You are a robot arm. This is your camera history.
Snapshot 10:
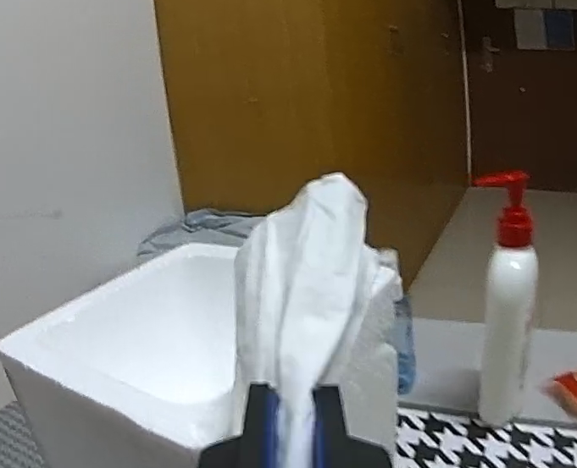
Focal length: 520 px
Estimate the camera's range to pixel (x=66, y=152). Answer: 1.32 m.
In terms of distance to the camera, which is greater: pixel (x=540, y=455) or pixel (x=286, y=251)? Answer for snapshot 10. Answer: Pixel (x=540, y=455).
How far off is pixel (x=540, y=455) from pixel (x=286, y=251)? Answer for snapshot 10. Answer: 0.31 m.
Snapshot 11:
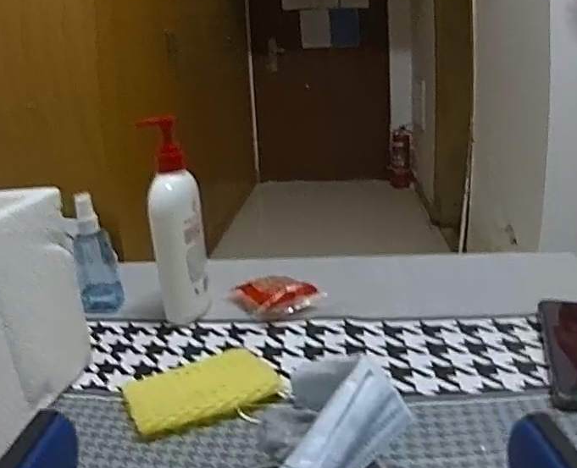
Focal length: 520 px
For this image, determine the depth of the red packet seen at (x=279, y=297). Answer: 0.49 m.
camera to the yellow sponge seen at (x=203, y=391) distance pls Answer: 0.37 m.
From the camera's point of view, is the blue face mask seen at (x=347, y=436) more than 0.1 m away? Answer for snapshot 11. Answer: Yep.
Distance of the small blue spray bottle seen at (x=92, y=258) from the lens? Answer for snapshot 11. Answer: 0.52 m.
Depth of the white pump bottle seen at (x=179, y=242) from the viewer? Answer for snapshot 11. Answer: 0.47 m.
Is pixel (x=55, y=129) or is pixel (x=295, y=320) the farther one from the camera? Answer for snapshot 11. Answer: Pixel (x=55, y=129).
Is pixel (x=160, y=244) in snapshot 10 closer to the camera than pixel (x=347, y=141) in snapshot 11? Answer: Yep.
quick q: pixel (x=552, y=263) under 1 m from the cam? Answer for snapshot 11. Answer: Yep.
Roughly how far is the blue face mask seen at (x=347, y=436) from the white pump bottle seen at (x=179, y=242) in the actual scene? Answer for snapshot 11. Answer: 0.27 m.
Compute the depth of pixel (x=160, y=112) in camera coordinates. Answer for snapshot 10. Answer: 1.65 m.
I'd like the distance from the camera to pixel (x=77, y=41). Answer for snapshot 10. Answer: 1.30 m.
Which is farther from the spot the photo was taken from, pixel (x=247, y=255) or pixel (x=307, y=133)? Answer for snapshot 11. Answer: Pixel (x=307, y=133).
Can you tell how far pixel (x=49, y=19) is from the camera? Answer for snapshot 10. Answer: 1.21 m.
